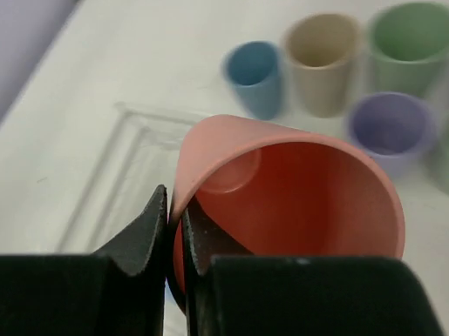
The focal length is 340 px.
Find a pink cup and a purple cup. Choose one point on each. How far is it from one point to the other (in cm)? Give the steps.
Pink cup: at (289, 191), depth ≈ 20.1 cm
Purple cup: at (391, 124), depth ≈ 38.2 cm
Gap in the image plane ≈ 18.3 cm
Depth gap = 38.2 - 20.1 = 18.1 cm
Distance = √(gap in the image plane² + depth gap²) = √(18.3² + 18.1²) = 25.7 cm
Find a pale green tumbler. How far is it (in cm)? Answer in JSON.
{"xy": [412, 36], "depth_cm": 38.9}
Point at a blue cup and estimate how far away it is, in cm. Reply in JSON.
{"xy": [252, 70], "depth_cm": 49.1}
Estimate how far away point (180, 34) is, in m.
0.68
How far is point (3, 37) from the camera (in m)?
0.81
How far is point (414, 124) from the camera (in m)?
0.34
